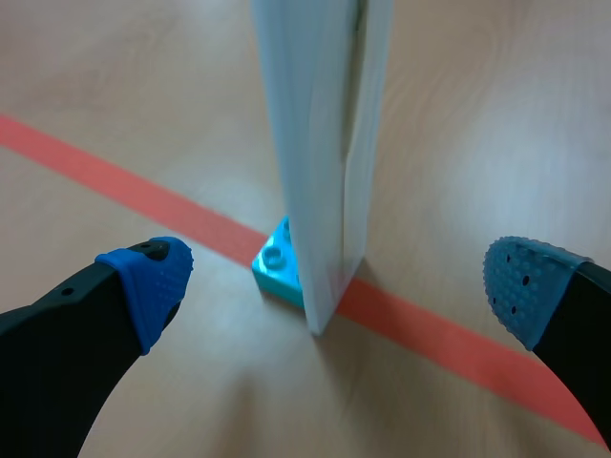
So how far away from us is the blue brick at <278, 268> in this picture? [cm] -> Estimated at 15 centimetres.
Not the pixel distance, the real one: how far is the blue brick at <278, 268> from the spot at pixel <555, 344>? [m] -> Straight line: 0.10 metres.
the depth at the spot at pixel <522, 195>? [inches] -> Looks like 7 inches.
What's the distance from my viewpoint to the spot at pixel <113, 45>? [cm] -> 26 centimetres from the camera.
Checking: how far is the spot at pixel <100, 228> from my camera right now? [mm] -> Somewhere near 188 millimetres.
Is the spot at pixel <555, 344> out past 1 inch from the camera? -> Yep.
